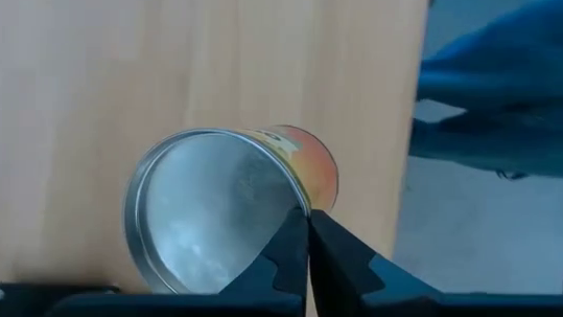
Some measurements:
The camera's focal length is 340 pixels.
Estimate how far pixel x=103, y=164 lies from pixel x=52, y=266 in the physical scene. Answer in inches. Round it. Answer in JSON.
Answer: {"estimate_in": 5}
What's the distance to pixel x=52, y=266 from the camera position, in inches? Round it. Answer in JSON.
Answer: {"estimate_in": 14}
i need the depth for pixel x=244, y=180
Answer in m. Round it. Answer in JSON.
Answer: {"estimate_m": 0.13}
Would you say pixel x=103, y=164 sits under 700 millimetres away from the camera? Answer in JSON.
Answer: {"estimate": true}
